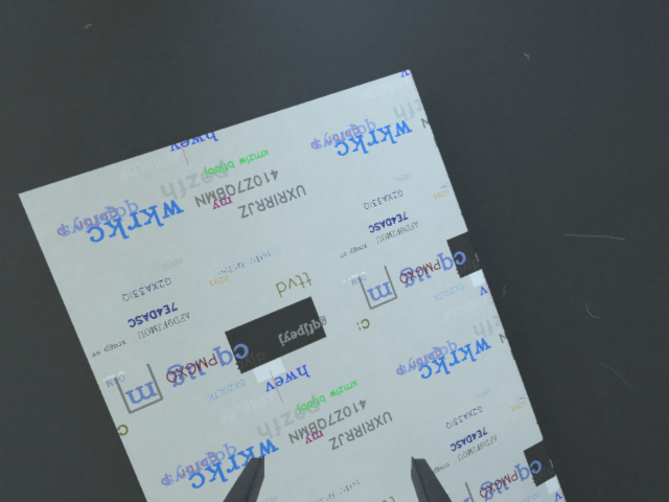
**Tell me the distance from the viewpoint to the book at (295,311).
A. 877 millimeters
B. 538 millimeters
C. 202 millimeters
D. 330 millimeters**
C

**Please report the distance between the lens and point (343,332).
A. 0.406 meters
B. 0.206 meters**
B

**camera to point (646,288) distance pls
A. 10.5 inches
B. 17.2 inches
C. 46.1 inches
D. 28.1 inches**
A

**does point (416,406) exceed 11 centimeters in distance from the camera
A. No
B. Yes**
B

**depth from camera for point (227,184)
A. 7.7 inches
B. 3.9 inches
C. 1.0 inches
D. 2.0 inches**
A

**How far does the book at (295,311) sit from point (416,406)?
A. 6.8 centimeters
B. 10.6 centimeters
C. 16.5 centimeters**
A

